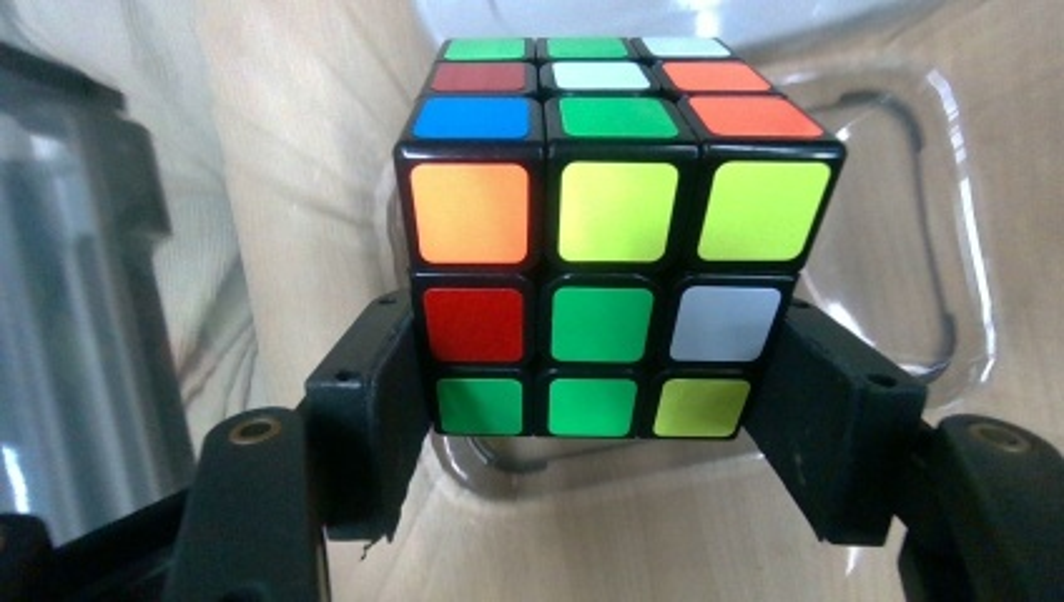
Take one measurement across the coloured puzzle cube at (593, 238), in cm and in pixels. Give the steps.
True span ≈ 5.8 cm
Edge pixels: (407, 238), (811, 238)
Span in the image = 811 − 407 = 404 px
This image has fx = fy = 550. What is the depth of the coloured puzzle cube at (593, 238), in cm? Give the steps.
Distance = focal length × true span ÷ span in the image = 550 × 5.8 ÷ 404 = 7.9 cm
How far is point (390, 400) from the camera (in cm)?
7.7
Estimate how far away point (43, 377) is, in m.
0.201
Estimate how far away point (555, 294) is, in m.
0.083
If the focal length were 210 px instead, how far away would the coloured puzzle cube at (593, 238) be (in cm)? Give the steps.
Distance = focal length × true span ÷ span in the image = 210 × 5.8 ÷ 404 = 3.0 cm
